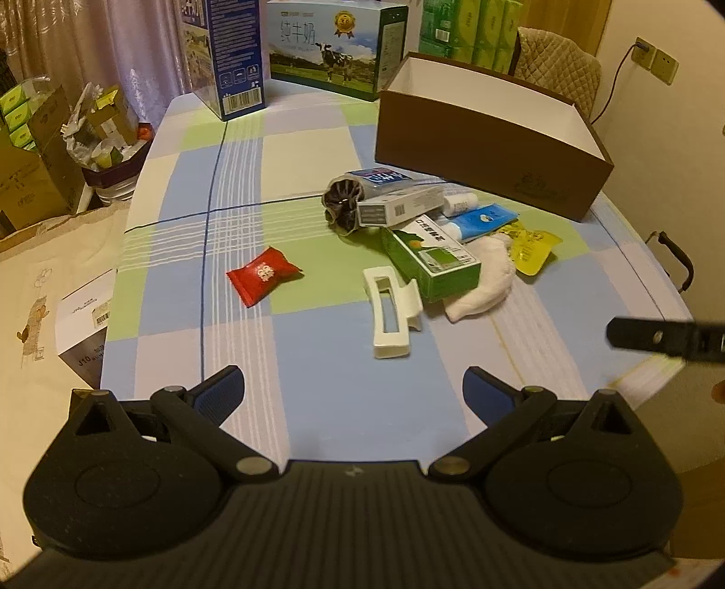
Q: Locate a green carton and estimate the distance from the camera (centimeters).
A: (431,258), 31cm
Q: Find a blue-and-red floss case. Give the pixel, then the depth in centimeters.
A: blue-and-red floss case not found
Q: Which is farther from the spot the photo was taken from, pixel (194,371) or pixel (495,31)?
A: pixel (495,31)
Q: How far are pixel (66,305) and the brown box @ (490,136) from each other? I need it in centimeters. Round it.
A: 68cm
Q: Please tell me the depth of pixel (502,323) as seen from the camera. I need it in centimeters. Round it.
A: 33cm
